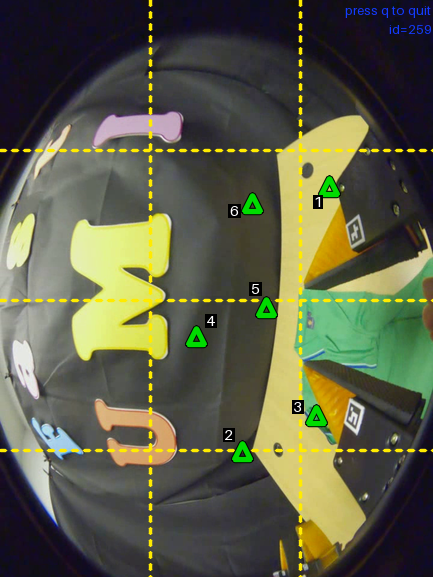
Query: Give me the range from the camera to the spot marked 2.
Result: Around 0.534 m
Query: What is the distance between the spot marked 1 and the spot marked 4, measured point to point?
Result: Around 0.534 m
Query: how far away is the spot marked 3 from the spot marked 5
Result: Around 0.331 m
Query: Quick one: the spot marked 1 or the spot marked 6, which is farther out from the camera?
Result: The spot marked 6
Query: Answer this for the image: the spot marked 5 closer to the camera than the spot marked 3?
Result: No
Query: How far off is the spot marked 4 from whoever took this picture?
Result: Around 0.464 m
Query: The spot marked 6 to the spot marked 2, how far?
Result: Around 0.861 m
